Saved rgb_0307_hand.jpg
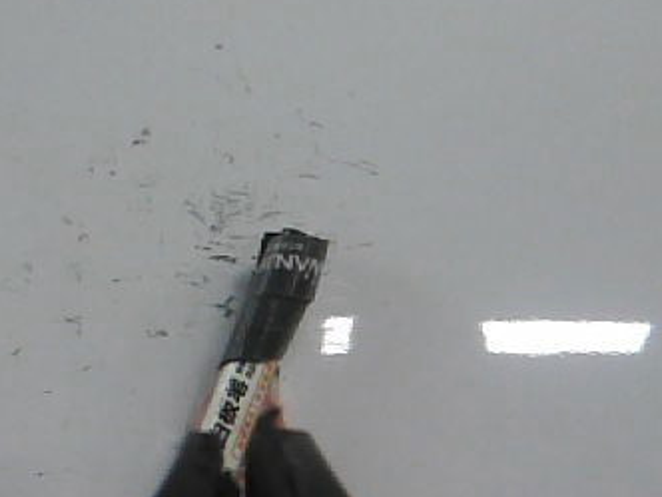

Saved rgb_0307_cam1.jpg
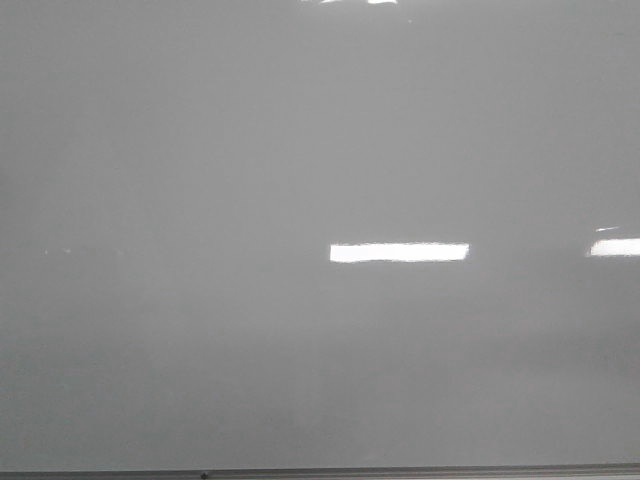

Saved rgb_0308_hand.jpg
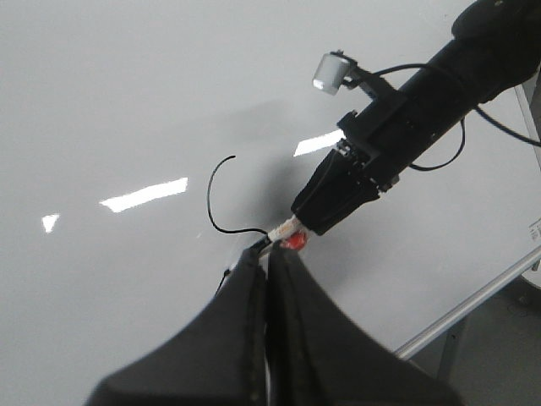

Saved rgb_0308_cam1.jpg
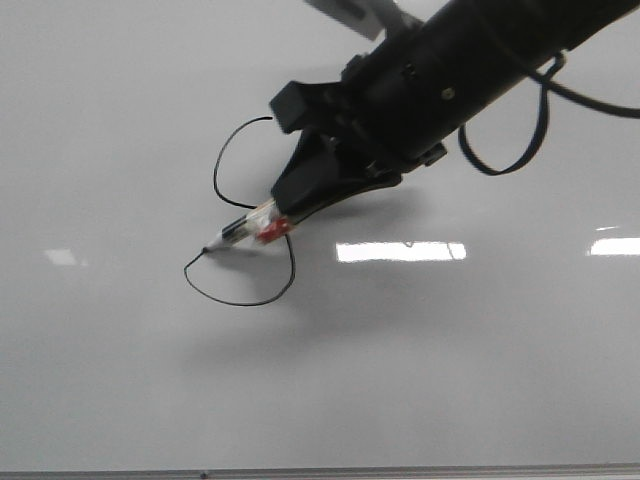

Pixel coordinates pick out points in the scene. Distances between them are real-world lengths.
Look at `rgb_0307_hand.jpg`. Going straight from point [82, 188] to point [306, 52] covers 4 in.
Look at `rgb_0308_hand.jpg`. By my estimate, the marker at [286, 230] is 15 in from the camera.
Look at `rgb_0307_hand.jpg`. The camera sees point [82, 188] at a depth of 13 in.
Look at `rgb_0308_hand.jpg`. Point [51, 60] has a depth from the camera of 14 in.
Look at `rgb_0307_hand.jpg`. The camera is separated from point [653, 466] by 13 in.
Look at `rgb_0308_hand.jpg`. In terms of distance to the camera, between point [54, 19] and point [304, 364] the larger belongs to point [54, 19].
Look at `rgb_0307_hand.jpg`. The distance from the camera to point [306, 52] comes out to 13 in.
